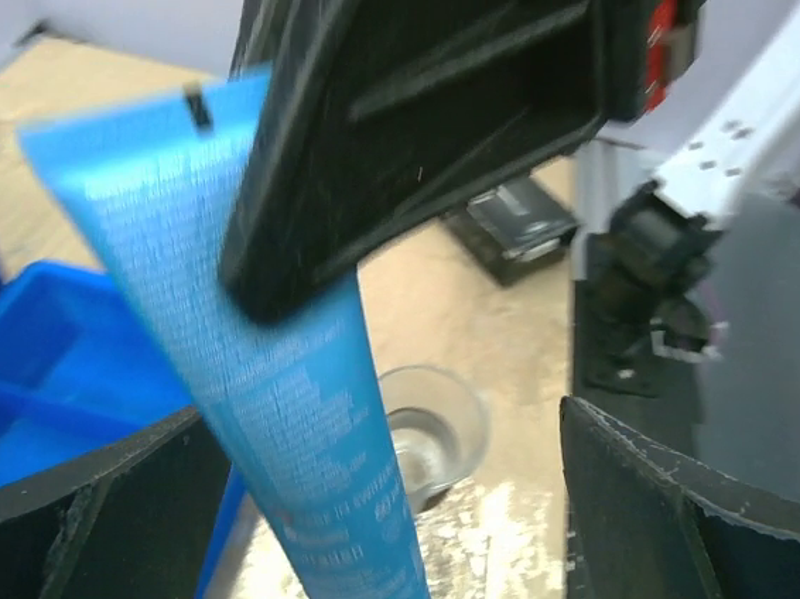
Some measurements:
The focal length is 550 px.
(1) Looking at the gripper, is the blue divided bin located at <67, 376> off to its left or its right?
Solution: Left.
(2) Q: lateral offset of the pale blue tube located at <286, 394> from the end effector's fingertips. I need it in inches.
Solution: Left by 0.7 in.
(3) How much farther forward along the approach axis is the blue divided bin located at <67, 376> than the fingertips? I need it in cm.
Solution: 17.5 cm.
